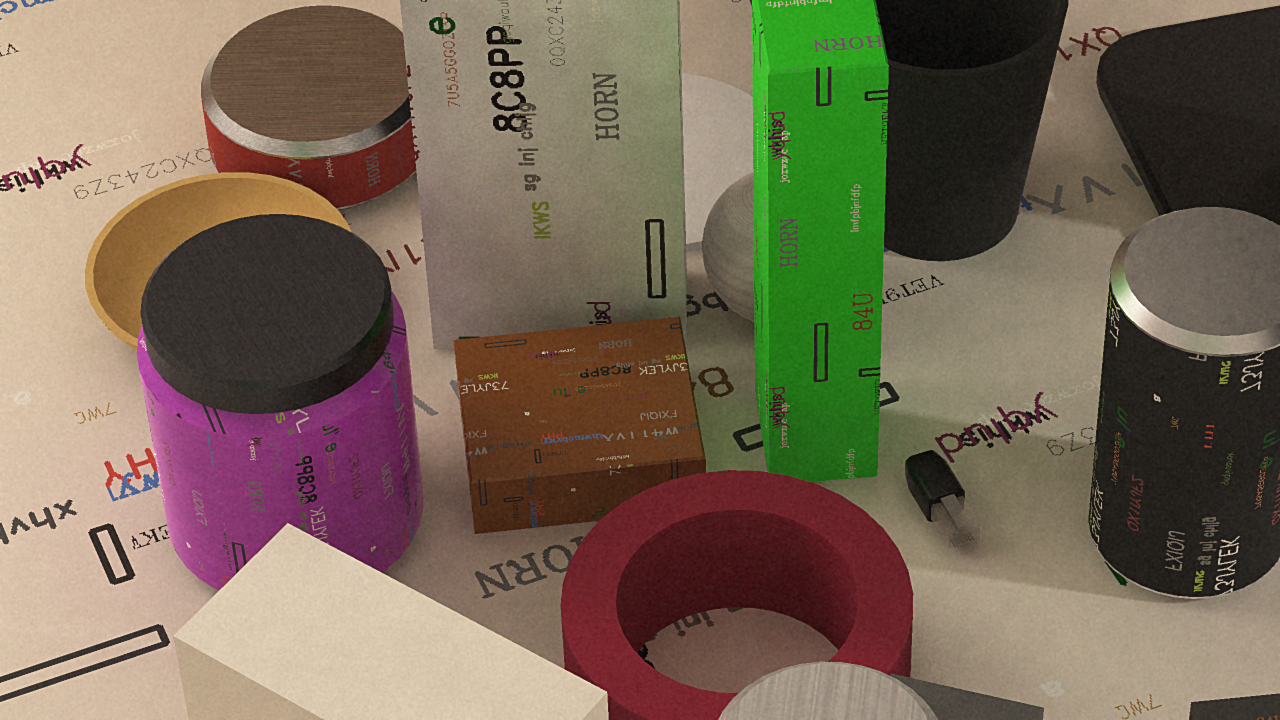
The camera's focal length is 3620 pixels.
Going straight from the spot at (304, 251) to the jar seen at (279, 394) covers 0.06 m.
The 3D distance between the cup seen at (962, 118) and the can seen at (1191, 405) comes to 0.17 m.
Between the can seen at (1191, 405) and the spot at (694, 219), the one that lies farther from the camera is the spot at (694, 219).
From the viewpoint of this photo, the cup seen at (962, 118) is 1.25 m away.
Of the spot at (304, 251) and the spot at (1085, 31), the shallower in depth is the spot at (304, 251).
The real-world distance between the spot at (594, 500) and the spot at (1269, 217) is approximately 0.28 m.
